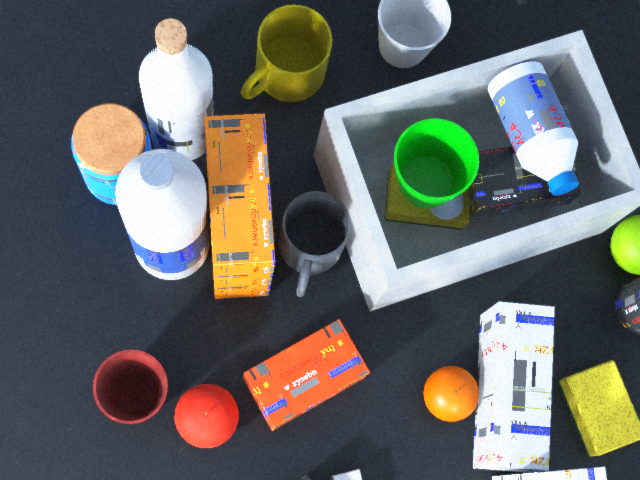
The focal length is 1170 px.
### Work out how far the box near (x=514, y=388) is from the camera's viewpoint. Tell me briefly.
The depth is 1.26 metres.

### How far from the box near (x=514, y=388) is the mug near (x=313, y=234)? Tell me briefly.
Best guess: 0.30 metres.

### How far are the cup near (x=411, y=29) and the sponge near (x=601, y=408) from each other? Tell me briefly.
Close to 0.51 metres.

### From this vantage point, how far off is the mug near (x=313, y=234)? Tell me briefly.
The depth is 1.38 metres.

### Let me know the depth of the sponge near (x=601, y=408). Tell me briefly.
Estimated at 1.33 metres.

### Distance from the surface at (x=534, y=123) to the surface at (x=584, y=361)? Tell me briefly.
The distance is about 0.31 metres.

